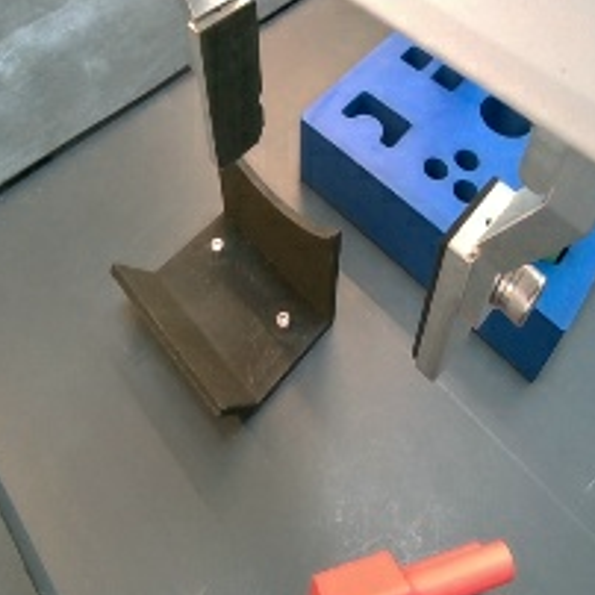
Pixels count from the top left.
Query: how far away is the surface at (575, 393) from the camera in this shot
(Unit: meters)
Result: 0.317
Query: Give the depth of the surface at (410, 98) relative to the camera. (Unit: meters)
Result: 0.387
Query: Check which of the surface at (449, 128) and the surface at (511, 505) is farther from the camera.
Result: surface at (449, 128)
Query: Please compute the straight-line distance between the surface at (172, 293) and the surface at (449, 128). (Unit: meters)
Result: 0.239
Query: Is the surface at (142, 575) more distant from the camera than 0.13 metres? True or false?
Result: true
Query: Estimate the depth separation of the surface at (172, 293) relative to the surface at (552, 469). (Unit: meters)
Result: 0.058
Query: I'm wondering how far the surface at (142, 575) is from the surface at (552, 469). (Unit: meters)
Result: 0.261
